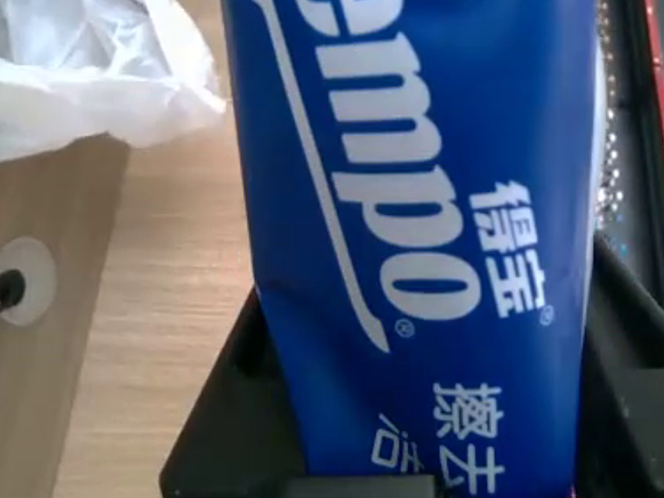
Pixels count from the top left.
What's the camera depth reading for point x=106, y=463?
41.2 cm
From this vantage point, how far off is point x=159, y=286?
45.5 cm
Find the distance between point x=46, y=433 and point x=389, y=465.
39.8 cm
